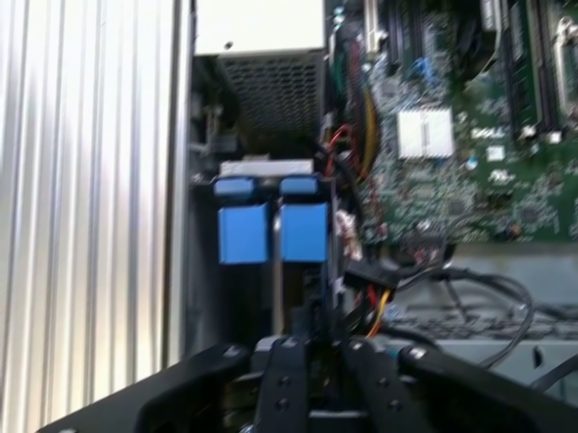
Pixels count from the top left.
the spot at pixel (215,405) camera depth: 0.104 metres
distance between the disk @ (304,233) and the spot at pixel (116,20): 0.353 metres
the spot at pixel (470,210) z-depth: 0.295 metres
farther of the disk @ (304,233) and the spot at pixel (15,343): the spot at pixel (15,343)
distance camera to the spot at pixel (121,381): 0.324 metres
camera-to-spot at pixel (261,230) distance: 0.166 metres
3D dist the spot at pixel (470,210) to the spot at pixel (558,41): 0.164 metres
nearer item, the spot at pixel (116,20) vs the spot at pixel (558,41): the spot at pixel (558,41)
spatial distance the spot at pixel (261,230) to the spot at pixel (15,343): 0.319 metres
